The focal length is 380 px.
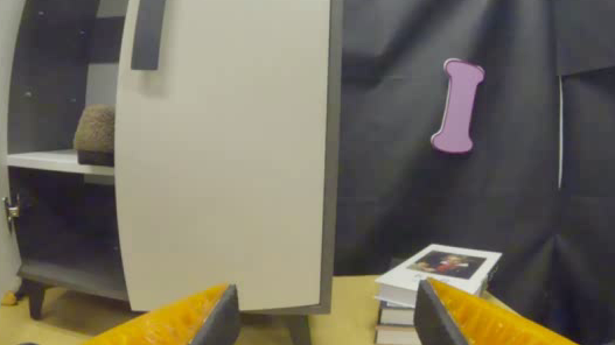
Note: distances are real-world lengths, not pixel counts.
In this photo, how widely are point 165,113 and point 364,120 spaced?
67.4 centimetres

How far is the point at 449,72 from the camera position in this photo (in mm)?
971

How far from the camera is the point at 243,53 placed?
421 millimetres

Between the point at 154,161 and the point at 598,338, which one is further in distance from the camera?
the point at 598,338

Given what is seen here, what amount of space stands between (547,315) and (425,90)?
953mm

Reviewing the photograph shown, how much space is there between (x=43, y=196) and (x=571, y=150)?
1.334m

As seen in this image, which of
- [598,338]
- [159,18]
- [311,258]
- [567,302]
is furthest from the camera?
[567,302]

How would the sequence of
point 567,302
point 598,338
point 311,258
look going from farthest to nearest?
point 567,302 > point 598,338 > point 311,258

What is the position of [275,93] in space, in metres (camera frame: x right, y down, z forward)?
(-0.039, -0.107, 0.442)

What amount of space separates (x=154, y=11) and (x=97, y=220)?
1.837ft

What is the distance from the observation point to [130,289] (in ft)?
1.422

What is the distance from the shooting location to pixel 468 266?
0.674 meters

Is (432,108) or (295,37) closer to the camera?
(295,37)

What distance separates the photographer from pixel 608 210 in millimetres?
788

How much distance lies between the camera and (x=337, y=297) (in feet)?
2.506

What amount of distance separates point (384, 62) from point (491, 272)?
0.671 m

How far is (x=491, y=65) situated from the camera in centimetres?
96.9

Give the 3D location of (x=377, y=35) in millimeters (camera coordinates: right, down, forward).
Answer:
(193, -426, 954)

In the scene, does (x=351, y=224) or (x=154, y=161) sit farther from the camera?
(x=351, y=224)

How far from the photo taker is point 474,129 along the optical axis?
994mm

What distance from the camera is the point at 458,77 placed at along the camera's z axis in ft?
3.190

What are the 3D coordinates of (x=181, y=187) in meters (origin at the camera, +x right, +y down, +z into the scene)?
(-0.151, 0.022, 0.431)

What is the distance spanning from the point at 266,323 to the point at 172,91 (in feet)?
1.548
